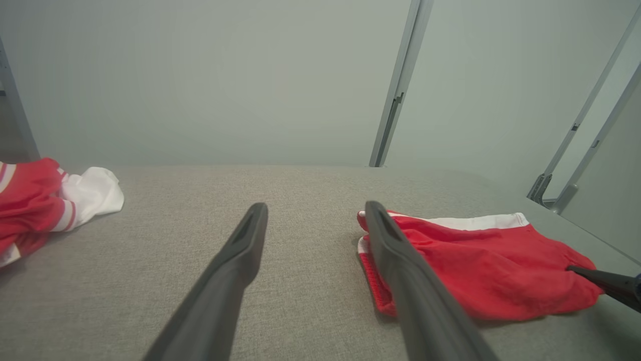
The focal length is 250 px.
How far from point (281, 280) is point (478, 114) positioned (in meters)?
1.002

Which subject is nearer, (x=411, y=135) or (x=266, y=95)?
(x=266, y=95)

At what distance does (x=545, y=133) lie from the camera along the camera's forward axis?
105.7cm

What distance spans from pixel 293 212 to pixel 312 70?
508mm

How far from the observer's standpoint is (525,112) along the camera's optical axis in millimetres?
964

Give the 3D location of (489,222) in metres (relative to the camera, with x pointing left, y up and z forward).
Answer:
(-0.238, -0.043, 0.343)

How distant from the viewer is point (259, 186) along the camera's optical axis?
38.0cm

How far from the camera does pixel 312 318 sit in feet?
0.673

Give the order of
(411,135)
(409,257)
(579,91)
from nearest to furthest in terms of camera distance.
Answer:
(409,257)
(411,135)
(579,91)

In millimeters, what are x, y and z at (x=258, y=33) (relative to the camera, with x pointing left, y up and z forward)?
(153, 391, 596)

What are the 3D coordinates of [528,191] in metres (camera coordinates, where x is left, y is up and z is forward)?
(-1.075, 0.005, 1.237)

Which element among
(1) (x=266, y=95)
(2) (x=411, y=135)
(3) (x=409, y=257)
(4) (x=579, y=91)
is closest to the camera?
(3) (x=409, y=257)

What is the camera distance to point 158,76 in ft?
1.911

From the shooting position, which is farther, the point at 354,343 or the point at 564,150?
the point at 564,150

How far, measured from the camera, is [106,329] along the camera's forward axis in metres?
0.171

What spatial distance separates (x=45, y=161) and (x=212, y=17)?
0.466m

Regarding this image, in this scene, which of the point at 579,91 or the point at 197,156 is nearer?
the point at 197,156

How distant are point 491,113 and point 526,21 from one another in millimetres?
306

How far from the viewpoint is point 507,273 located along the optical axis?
0.761 ft

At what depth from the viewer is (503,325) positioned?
0.755ft

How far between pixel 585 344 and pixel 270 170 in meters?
0.465

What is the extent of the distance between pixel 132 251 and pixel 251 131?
53.8cm

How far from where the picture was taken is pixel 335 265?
25.6 cm
